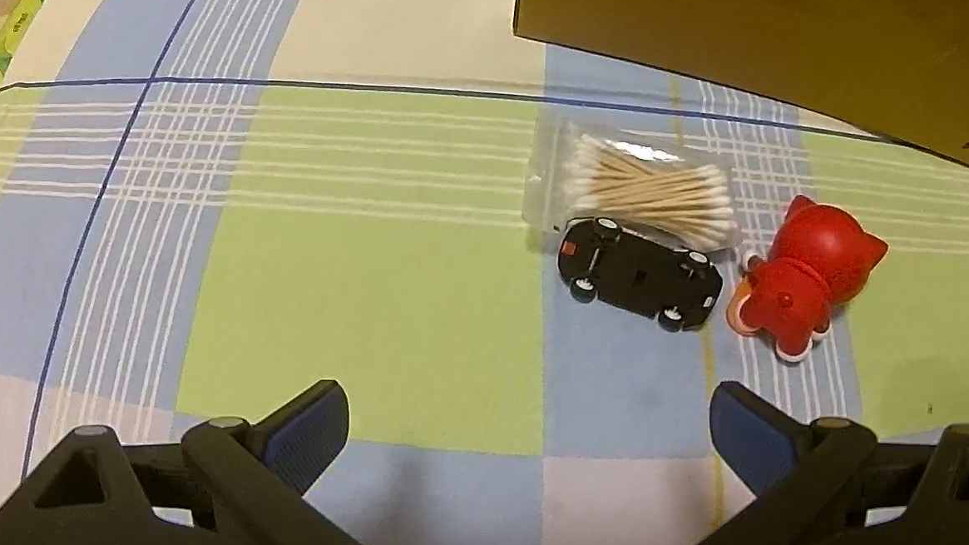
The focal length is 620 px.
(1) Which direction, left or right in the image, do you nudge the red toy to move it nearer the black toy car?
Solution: left
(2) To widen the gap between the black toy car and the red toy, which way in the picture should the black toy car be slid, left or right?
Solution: left
